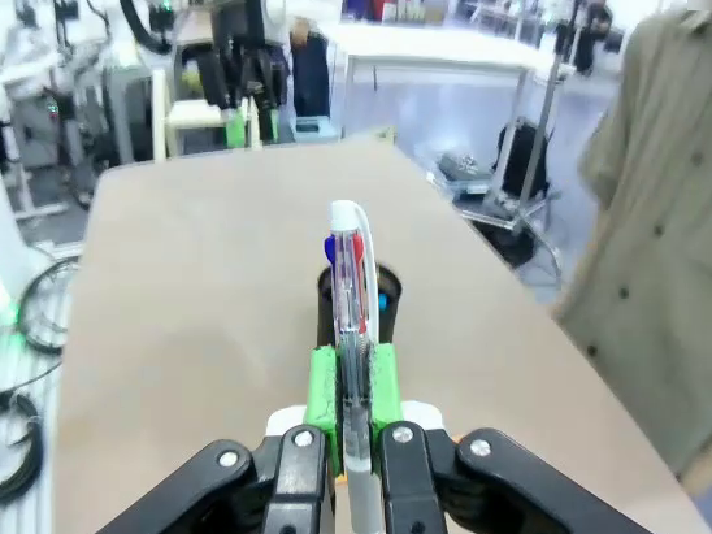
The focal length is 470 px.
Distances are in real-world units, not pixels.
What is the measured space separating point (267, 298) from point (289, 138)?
153.5 centimetres

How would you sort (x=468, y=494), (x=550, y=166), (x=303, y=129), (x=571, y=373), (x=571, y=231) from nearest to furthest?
1. (x=468, y=494)
2. (x=571, y=373)
3. (x=303, y=129)
4. (x=571, y=231)
5. (x=550, y=166)

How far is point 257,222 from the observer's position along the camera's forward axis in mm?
689

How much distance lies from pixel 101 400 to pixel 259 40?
41.9 cm

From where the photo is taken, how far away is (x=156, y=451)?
1.256 ft

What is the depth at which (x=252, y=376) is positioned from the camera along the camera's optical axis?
465mm

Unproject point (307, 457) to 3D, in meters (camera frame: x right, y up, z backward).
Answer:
(-0.010, -0.039, -0.091)

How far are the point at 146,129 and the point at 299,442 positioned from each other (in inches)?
93.80

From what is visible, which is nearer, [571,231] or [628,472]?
[628,472]

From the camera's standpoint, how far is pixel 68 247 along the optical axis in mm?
813

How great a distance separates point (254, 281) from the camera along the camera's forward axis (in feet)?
1.913

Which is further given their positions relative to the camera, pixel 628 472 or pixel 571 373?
pixel 571 373

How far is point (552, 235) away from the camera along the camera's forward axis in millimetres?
2297

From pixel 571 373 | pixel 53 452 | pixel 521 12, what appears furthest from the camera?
pixel 521 12

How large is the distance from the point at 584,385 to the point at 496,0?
6057 mm

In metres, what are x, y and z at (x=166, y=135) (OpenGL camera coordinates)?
(-0.781, 0.546, -1.797)

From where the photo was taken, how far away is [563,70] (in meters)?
1.736

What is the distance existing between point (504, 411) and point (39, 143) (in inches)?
113.88

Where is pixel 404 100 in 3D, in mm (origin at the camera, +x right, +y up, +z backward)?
(408, 1386, -3756)

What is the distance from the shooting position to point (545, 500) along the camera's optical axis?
0.075 m

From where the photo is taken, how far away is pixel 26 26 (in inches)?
80.85

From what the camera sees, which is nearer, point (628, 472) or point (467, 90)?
point (628, 472)
